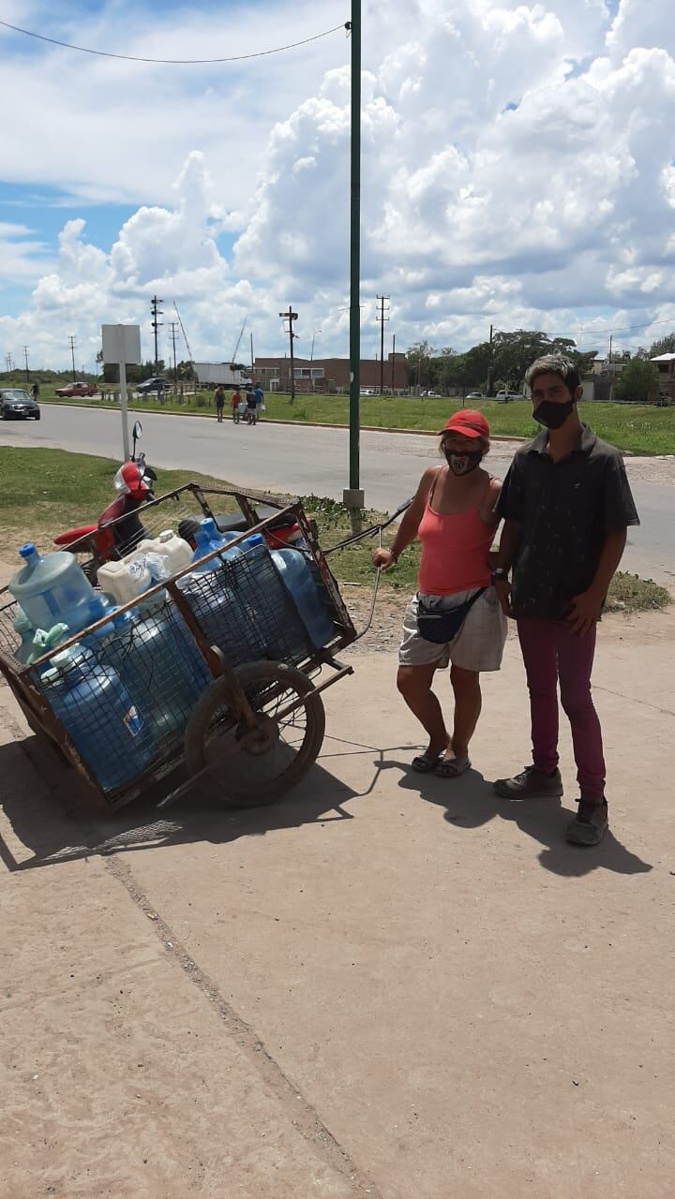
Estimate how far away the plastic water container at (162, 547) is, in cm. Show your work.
Opposite edges: (141, 541), (186, 569)
Actual size ~ 22.9 cm
Size in pixels = sqrt((186 - 141)**2 + (569 - 541)**2) = 53 px
Focal length ~ 990 px
Depth = focal length * actual size / size in pixels = 990 * 22.9 / 53 = 427.8 cm
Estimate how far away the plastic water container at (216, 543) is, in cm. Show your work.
Opposite edges: (210, 518), (210, 570)
Actual size ~ 23.9 cm
Size in pixels = 570 - 518 = 52 px
Depth = focal length * actual size / size in pixels = 990 * 23.9 / 52 = 455.0 cm
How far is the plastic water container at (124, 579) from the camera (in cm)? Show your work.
Opposite edges: (98, 581), (151, 581)
Actual size ~ 22.2 cm
Size in pixels = 151 - 98 = 53 px
Depth = focal length * actual size / size in pixels = 990 * 22.2 / 53 = 414.7 cm
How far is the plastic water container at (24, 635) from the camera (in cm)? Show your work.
Opposite edges: (18, 606), (25, 664)
Actual size ~ 24.7 cm
Size in pixels = sqrt((25 - 18)**2 + (664 - 606)**2) = 58 px
Depth = focal length * actual size / size in pixels = 990 * 24.7 / 58 = 421.6 cm
